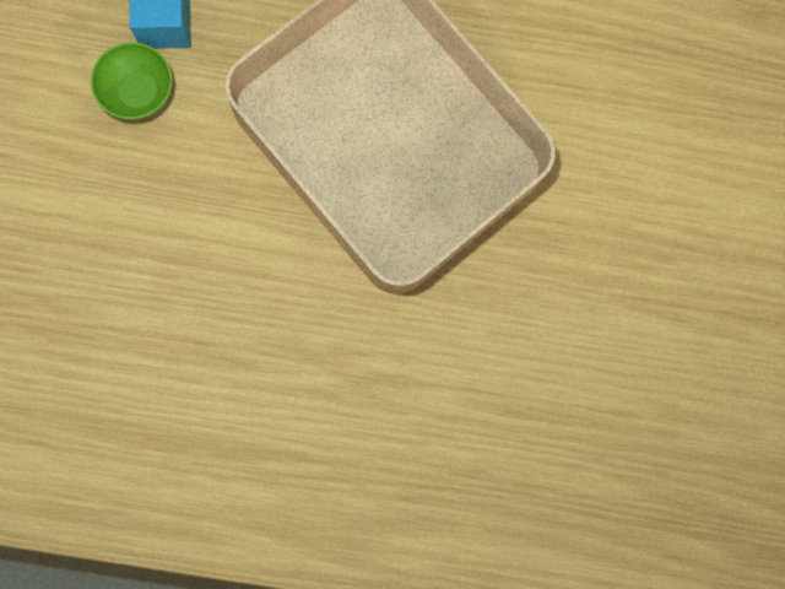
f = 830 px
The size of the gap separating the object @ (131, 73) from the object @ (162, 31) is 0.2 inches.
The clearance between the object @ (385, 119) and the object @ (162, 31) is 2.7 inches.
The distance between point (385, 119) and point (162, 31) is 9.5 inches.
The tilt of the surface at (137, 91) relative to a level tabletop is 0°.
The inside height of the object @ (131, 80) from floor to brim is 1.0 inches.
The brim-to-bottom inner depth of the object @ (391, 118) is 2.2 inches.
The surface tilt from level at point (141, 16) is 0°.
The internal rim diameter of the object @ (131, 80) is 3.0 inches.
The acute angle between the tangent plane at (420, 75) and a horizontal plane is 0°.
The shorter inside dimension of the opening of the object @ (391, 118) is 8.6 inches.
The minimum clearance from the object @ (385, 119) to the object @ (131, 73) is 2.4 inches.
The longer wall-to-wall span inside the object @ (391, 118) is 10.8 inches.
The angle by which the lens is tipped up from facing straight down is 8°.
